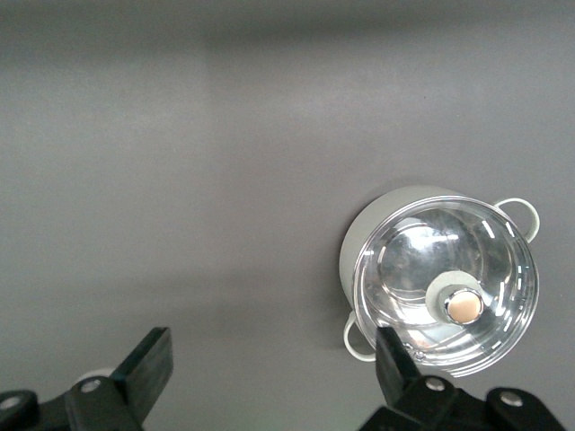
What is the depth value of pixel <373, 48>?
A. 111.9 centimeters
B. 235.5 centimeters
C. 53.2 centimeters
C
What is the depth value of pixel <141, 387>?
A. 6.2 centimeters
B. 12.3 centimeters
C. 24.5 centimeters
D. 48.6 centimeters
B
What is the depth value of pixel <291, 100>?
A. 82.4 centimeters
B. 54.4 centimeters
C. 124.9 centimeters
B
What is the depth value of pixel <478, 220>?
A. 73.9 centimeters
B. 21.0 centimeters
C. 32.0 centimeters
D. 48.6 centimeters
D
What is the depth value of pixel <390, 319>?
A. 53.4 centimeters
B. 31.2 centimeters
A
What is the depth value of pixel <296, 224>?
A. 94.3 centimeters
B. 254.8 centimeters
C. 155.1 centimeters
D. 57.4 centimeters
D
